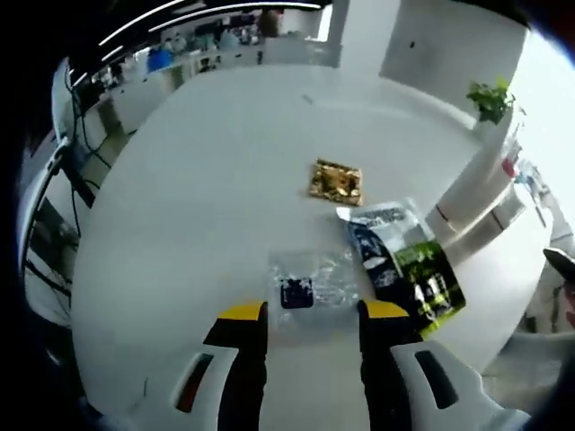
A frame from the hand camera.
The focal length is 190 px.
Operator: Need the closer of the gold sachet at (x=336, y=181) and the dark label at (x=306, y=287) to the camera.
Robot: the dark label
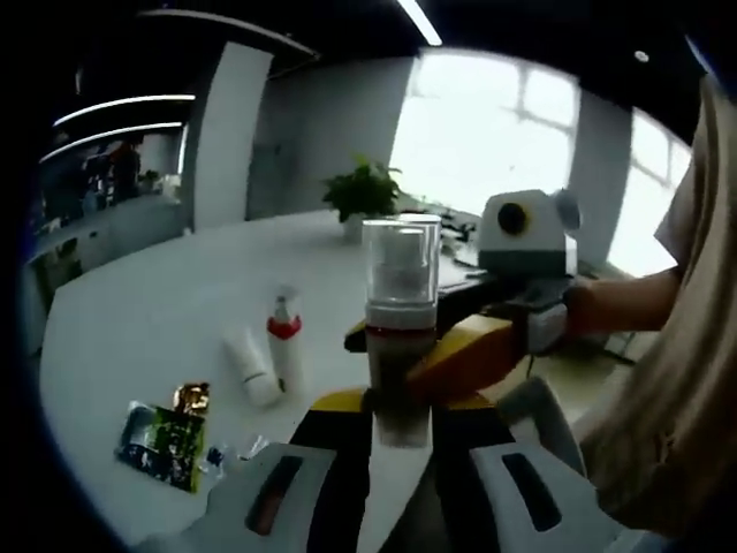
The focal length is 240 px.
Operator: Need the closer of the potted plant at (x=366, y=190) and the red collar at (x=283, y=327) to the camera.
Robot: the red collar
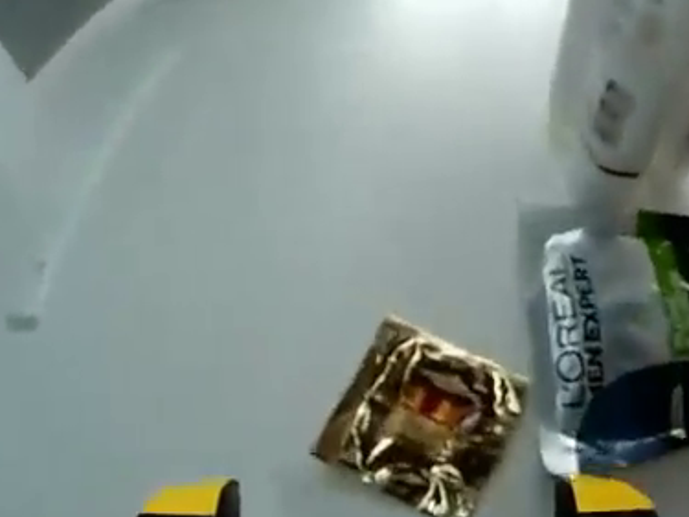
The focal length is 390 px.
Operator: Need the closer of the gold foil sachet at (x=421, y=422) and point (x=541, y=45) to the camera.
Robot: the gold foil sachet at (x=421, y=422)
